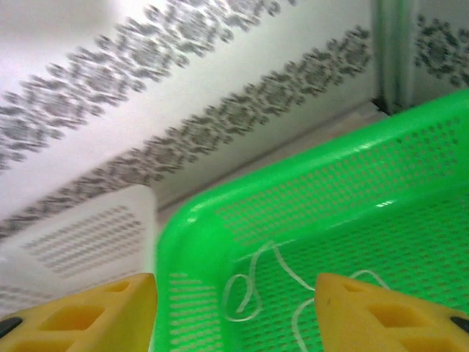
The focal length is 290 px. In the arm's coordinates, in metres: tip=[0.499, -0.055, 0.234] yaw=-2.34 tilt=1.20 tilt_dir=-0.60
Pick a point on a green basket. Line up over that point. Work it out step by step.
Green basket: pixel (375, 199)
Spot straight below the gripper: below the image
Error right in the image ≈ 0.077 m
Error up in the image ≈ 0.147 m
Image right, in the arm's axes = (cos(yaw), sin(yaw)) = (cos(-2.34), sin(-2.34)) = (-0.696, -0.718)
Image up, in the arm's axes = (-sin(yaw), cos(yaw)) = (0.718, -0.696)
Move = error right · image right + error up · image up = 0.077 · (-0.696, -0.718) + 0.147 · (0.718, -0.696) = (0.052, -0.158) m
Target = tip + move = (0.499, -0.055) + (0.052, -0.158) = (0.551, -0.213) m
Distance to move = √(0.052² + (-0.158)²) = 0.166 m
Lined up before the move (within 0.02 m)? 0.166 ≥ 0.02, so no
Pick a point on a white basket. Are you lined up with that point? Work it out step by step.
White basket: pixel (98, 242)
Spot straight below the gripper: below the image
Error right in the image ≈ -0.266 m
Error up in the image ≈ 0.153 m
Image right, in the arm's axes = (cos(yaw), sin(yaw)) = (cos(-2.34), sin(-2.34)) = (-0.696, -0.718)
Image up, in the arm's axes = (-sin(yaw), cos(yaw)) = (0.718, -0.696)
Move = error right · image right + error up · image up = -0.266 · (-0.696, -0.718) + 0.153 · (0.718, -0.696) = (0.295, 0.085) m
Target = tip + move = (0.499, -0.055) + (0.295, 0.085) = (0.794, 0.030) m
Distance to move = √(0.295² + 0.085²) = 0.307 m
Lined up (within 0.02 m)? 0.307 ≥ 0.02, so no
